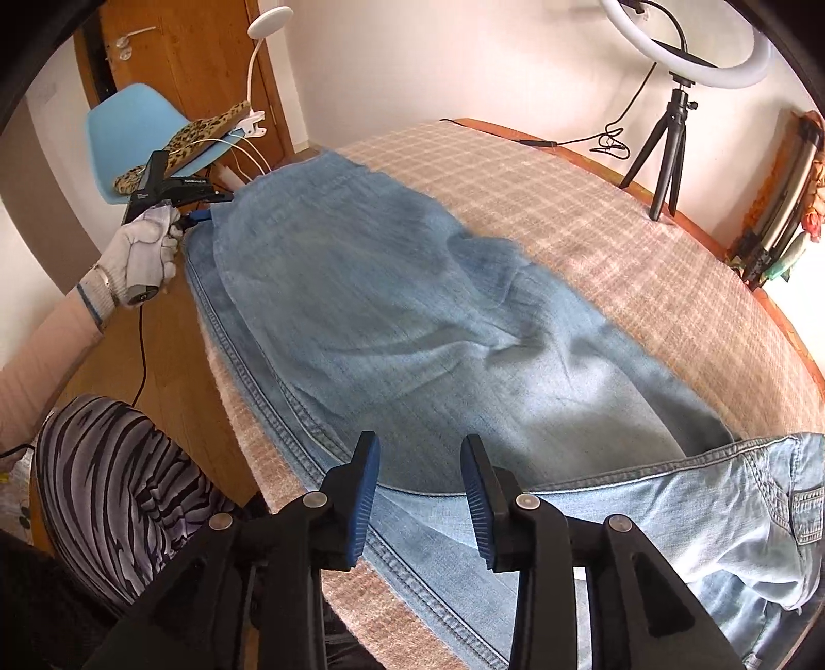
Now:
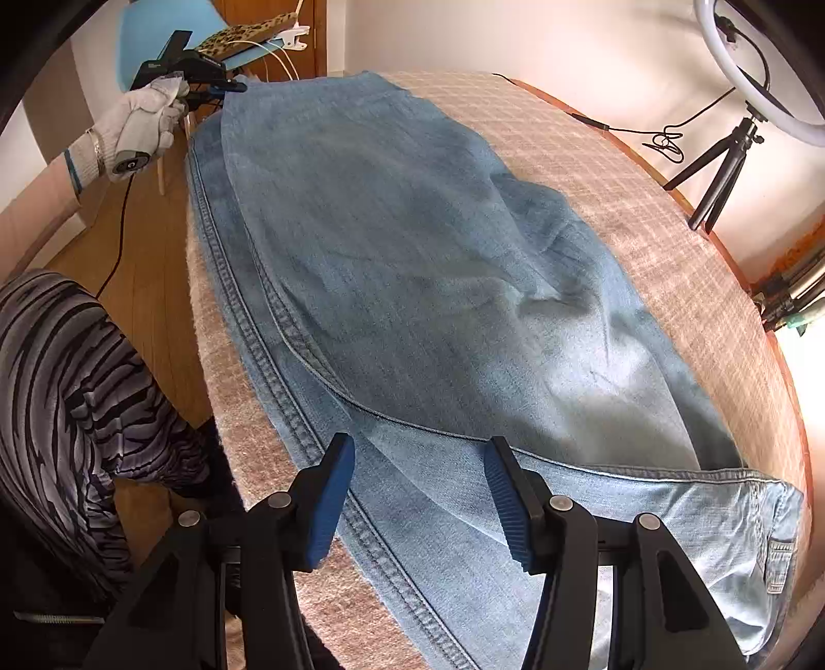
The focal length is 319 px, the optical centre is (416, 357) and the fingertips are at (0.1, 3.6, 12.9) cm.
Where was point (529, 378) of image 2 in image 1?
[500, 418]
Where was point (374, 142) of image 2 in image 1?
[342, 232]
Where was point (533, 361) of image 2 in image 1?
[503, 403]
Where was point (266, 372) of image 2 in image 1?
[296, 453]
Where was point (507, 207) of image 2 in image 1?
[464, 270]
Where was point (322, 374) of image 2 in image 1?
[334, 453]
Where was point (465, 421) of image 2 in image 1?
[455, 463]
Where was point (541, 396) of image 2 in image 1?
[514, 430]
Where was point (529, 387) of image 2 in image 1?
[501, 425]
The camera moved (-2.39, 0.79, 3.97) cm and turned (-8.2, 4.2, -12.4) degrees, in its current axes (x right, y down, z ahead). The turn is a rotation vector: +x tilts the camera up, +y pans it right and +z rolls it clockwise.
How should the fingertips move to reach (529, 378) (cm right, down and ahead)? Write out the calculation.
In image 1: (500, 418)
Lens distortion: small
Without the rotation = (500, 418) rotated by (8.2, -4.2, 12.4) degrees = (465, 385)
Disparity in x = 465 - 529 = -64 px
Pixels from centre = 465 - 416 = 49 px
Depth = (focal length · move right - pixels from centre · move ahead) / disparity = (319 · (-2.39) - 49 · 3.97) / (-64) = (-762.41 - 194.53) / (-64) = -956.94 / (-64) = 15.0 cm
Right of the camera ≈ 5.6 cm
Down from the camera ≈ 1.0 cm
Offset = (right, down, depth) - fingertips = (5.6, 1.0, 15.0) - (0.1, 3.6, 12.9) = (5.5, -2.6, 2.1) cm
Between the fingers? no
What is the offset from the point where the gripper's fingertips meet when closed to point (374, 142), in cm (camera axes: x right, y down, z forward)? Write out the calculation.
In image 1: (342, 232)
Lens distortion: too large to triangulate
Estimated depth ≈ 23.2 cm
Right of the camera ≈ -3.7 cm
Down from the camera ≈ -18.9 cm
Offset = (right, down, depth) - fingertips = (-3.7, -18.9, 23.2) - (0.1, 3.6, 12.9) = (-3.8, -22.5, 10.3) cm
Between the fingers? no
